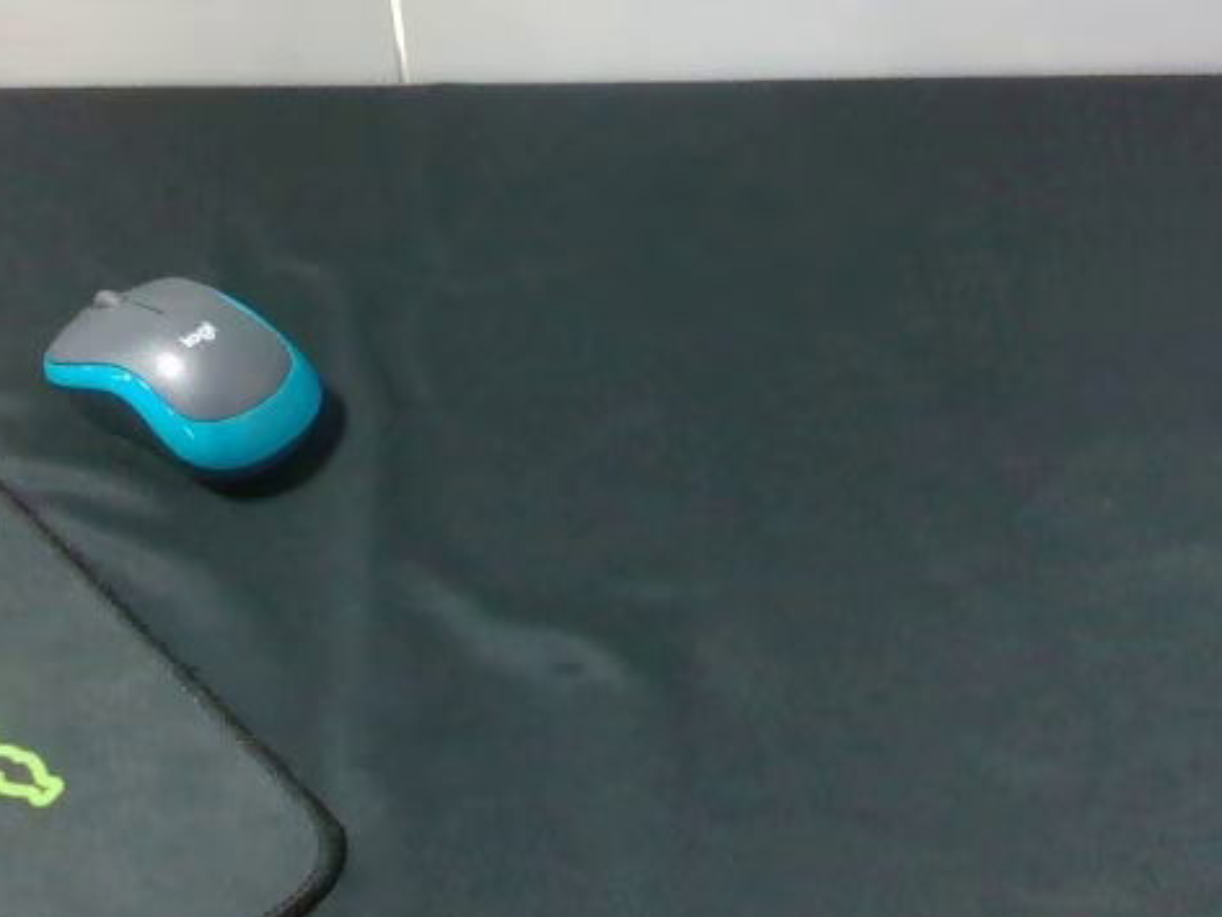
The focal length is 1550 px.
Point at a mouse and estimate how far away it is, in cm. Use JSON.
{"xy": [208, 387], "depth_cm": 46.4}
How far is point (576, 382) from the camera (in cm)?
51.5
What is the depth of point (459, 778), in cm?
41.5
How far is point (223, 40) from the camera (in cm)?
61.7
